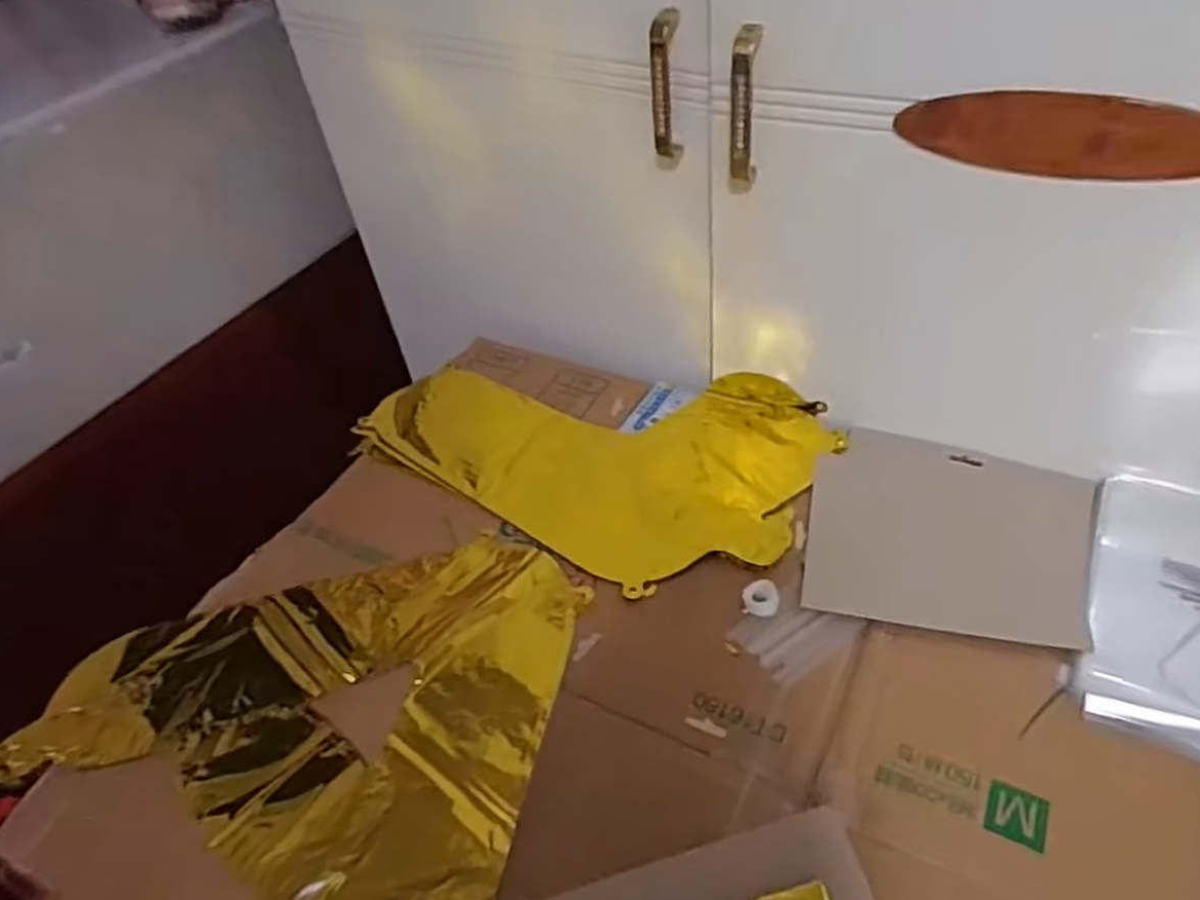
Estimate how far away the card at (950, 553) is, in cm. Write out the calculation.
Endpoints: (808, 514), (1090, 561)
Actual size: about 22.0 cm
Size in pixels = sqrt((1090 - 808)^2 + (561 - 514)^2) = 286 px
Focal length: about 790 px
Distance = focal length * actual size / size in pixels = 790 * 22.0 / 286 = 60.8 cm
